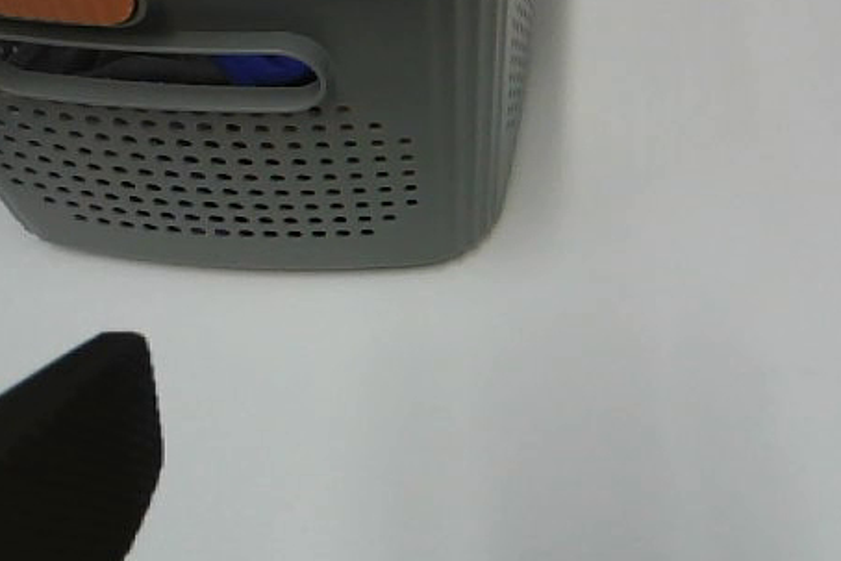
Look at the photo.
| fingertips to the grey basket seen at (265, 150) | 24.6cm. |
